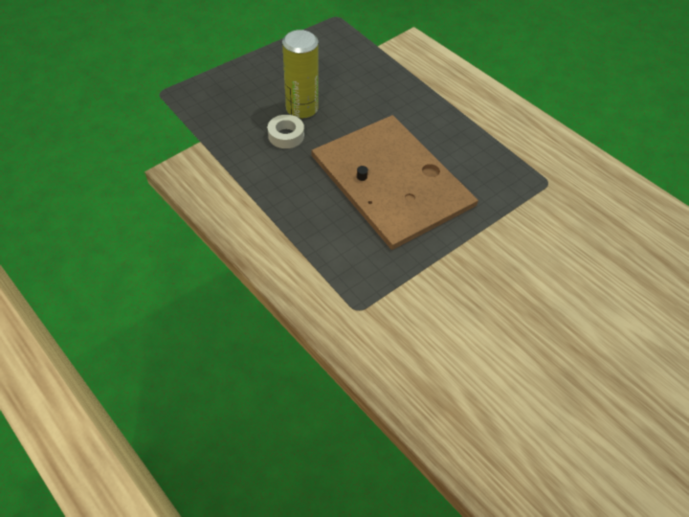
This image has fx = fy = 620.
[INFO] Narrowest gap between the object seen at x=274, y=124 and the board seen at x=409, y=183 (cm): 3.1
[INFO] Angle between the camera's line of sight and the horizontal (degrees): 54
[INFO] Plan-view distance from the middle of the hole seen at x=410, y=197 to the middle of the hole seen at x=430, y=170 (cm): 6.6
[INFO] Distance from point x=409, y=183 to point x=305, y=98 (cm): 21.7
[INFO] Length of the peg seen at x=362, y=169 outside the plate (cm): 1.6
